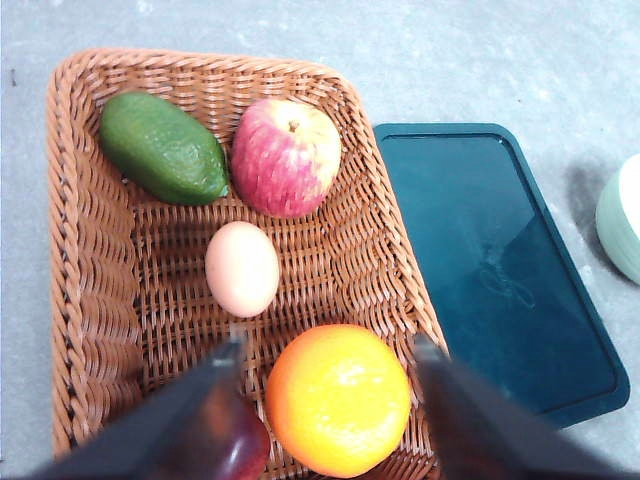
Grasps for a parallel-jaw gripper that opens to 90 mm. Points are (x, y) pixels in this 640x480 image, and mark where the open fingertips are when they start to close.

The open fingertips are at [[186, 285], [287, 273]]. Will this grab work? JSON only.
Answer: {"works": true}

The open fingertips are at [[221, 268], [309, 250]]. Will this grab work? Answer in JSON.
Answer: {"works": false, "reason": "finger_hits_object"}

